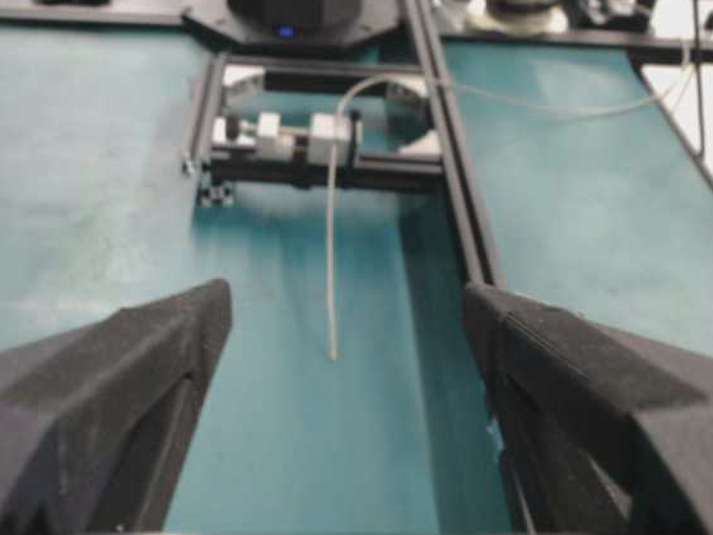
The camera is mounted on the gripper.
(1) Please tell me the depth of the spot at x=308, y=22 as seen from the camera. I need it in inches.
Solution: 27.5 in
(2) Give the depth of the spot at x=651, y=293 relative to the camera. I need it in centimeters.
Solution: 50.1 cm
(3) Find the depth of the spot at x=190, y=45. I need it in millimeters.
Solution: 708 mm
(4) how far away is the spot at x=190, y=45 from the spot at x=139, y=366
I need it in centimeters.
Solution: 63.7 cm
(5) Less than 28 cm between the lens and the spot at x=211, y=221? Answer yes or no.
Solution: no
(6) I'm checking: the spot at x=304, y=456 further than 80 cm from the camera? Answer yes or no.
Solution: no
